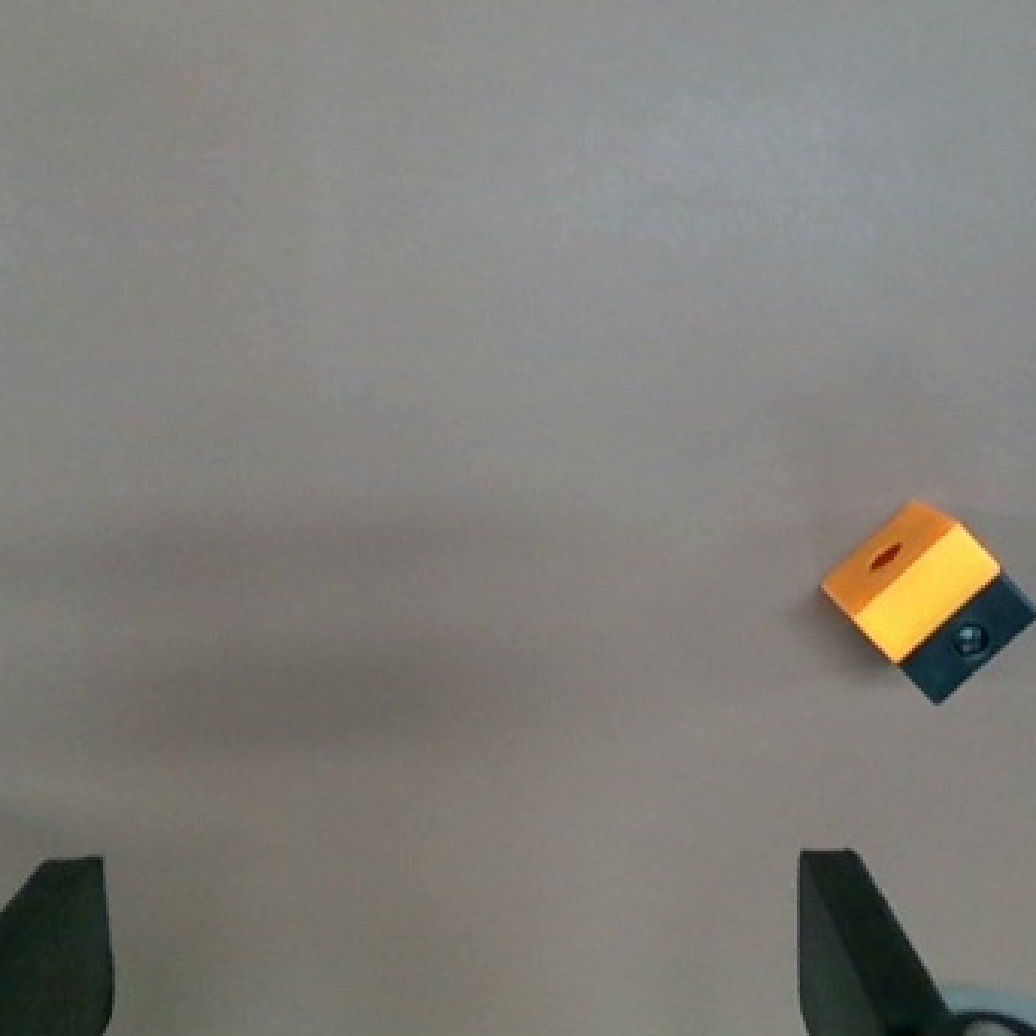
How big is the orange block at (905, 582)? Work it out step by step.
Actual size ≈ 7.1 cm
Edges: (859, 625), (964, 528)
Size in pixels = √((964 − 859)² + (625 − 528)²) = 143 px
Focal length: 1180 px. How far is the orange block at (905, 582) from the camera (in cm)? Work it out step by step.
Depth = focal length × actual size / size in pixels = 1180 × 7.1 / 143 = 58.6 cm
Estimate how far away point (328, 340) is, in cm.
64.9
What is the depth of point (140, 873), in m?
0.687
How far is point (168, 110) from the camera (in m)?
0.635
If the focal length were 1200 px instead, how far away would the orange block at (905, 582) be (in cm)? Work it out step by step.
Depth = focal length × actual size / size in pixels = 1200 × 7.1 / 143 = 59.6 cm
